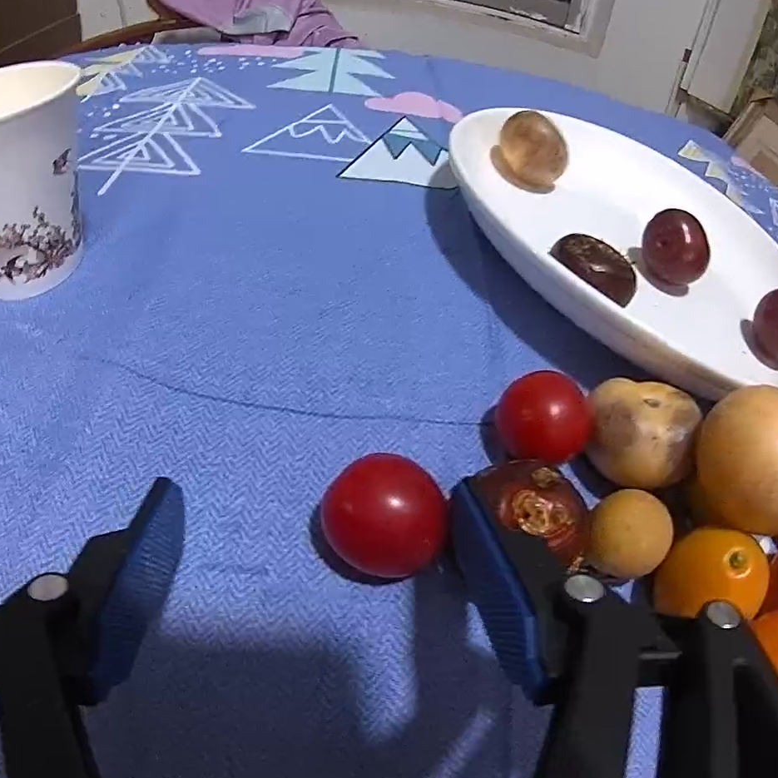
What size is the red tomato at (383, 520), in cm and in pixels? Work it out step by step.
Real span ≈ 3.0 cm
Endpoints: (342, 561), (430, 474)
Apparent span = √((430 - 342)² + (561 - 474)²) = 124 px
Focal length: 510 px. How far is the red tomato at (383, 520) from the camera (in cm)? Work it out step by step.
Distance = focal length · real span / apparent span = 510 · 3.0 / 124 = 12.3 cm
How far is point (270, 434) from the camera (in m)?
0.156
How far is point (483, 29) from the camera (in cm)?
106.6
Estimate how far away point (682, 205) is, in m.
0.284
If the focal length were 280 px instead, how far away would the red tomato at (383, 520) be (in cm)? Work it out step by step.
Distance = focal length · real span / apparent span = 280 · 3.0 / 124 = 6.8 cm
